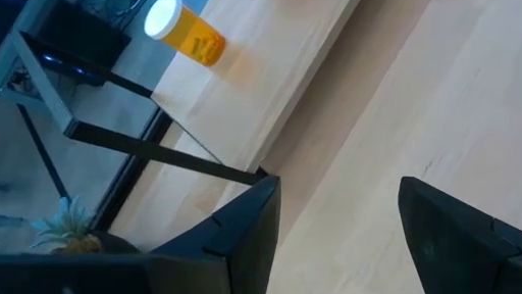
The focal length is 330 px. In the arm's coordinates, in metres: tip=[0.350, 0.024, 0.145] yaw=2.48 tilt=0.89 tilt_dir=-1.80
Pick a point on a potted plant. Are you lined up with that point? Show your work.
Potted plant: pixel (65, 232)
Going straight down, the gripper lands at: (426, 246)
Error right in the picture ≈ -0.341 m
Error up in the picture ≈ 0.026 m
Picture right, in the arm's axes = (cos(yaw), sin(yaw)) = (cos(2.48), sin(2.48)) = (-0.789, 0.614)
Picture up, in the arm's axes = (-sin(yaw), cos(yaw)) = (-0.614, -0.789)
Move = error right × picture right + error up × picture up = -0.341 × (-0.789, 0.614) + 0.026 × (-0.614, -0.789) = (0.253, -0.230) m
Target = tip + move = (0.350, 0.024) + (0.253, -0.230) = (0.603, -0.206) m
Length of the move = √(0.253² + (-0.230)²) = 0.342 m
Lined up (within 0.02 m)? 0.342 ≥ 0.02, so no
